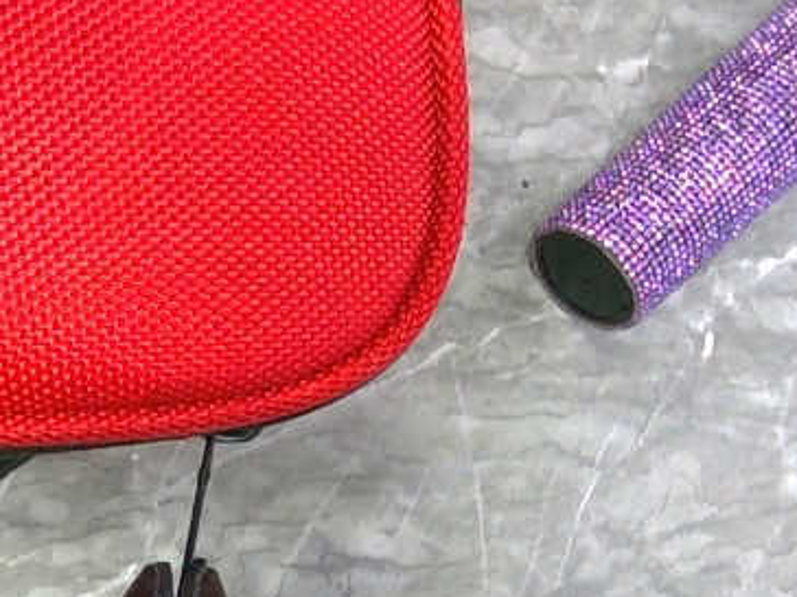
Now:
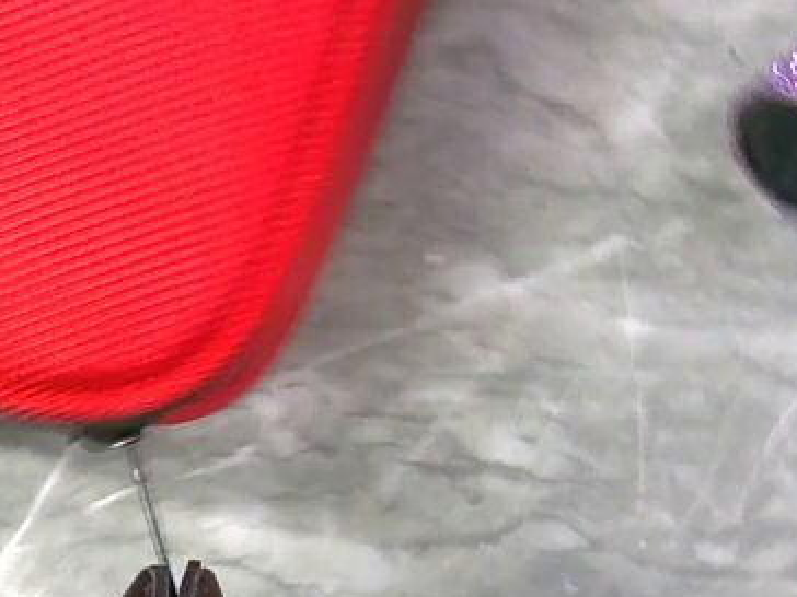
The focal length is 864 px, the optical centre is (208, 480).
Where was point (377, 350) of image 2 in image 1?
[249, 461]
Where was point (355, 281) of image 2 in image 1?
hidden
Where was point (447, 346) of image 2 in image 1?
[312, 452]
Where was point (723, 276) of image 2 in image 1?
[532, 374]
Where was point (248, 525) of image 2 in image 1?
out of view
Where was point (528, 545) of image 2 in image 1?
out of view
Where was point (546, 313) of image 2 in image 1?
[394, 415]
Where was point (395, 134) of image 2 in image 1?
hidden
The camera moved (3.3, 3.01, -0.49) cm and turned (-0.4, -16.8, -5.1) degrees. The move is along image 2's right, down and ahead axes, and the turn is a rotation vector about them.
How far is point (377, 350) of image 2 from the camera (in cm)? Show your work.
Same point in image 1: (249, 461)
Lens distortion: small
Without the rotation = (249, 461) rotated by (0.4, 16.8, 5.1) degrees = (516, 469)
Disparity in x = 516 − 377 = 139 px
Pixels from centre = 516 − 208 = 308 px
Depth = (focal length × move right − pixels from centre × move ahead) ÷ disparity = (864 × 3.3 − 308 × (-0.49)) ÷ 139 = (2851.2 − (-150.92)) ÷ 139 = 3002.12 ÷ 139 = 21.6 cm
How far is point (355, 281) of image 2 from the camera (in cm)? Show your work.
Same point in image 1: hidden, so can't triangulate
Estimated depth ≈ 21.8 cm
